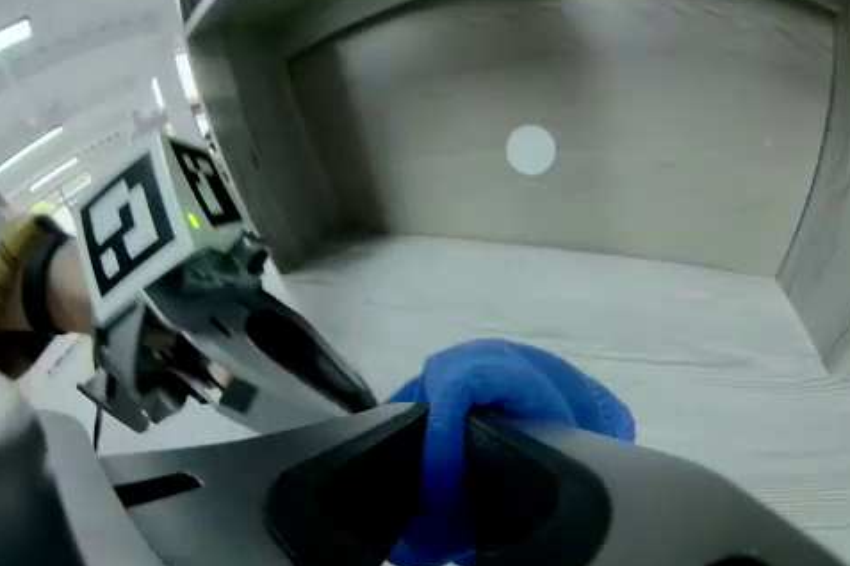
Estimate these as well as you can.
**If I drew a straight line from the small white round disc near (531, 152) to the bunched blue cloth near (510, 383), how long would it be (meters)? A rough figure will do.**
0.23 meters

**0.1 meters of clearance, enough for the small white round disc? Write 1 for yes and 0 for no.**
1

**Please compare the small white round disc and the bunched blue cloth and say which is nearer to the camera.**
the bunched blue cloth

